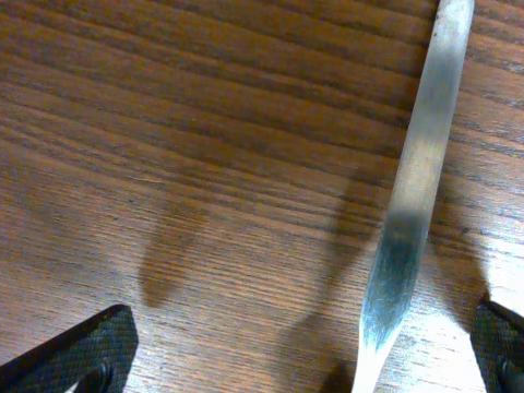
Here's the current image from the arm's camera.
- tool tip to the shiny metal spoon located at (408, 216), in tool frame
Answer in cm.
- 2.3 cm to the right, 3.5 cm up and 0.3 cm back
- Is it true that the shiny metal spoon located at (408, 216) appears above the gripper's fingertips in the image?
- yes
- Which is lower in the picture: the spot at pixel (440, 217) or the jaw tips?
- the jaw tips
